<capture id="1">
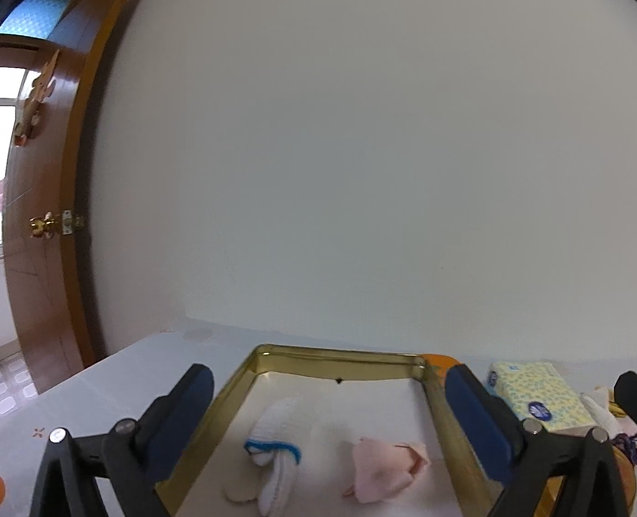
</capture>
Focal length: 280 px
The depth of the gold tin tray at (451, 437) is 17.2 centimetres.
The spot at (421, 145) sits 34.6 centimetres from the camera.
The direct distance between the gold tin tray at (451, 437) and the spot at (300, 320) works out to 29.9 centimetres.
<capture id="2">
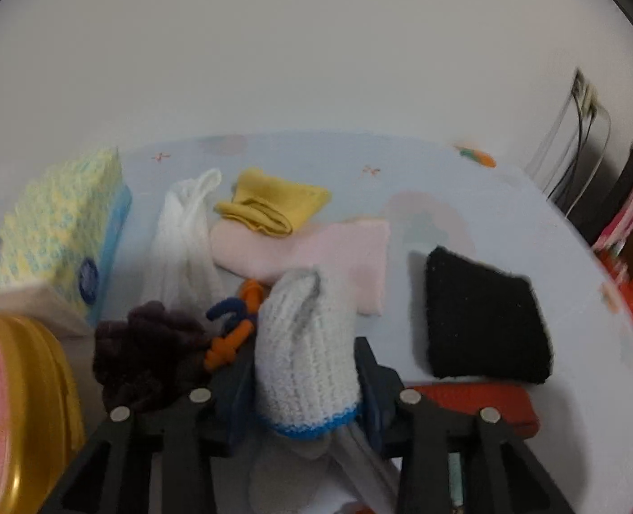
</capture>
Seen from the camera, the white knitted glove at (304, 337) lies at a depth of 8.5 centimetres.
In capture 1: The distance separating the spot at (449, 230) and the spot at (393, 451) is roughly 29.5 centimetres.
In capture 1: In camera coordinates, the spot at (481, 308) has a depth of 35.7 centimetres.
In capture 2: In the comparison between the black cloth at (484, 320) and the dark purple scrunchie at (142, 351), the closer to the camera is the dark purple scrunchie.
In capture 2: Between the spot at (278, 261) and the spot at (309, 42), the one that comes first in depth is the spot at (278, 261).
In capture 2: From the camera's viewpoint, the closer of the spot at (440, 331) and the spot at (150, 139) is the spot at (440, 331).
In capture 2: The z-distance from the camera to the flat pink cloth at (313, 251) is 14.4 centimetres.
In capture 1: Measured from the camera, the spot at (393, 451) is 15.2 centimetres away.
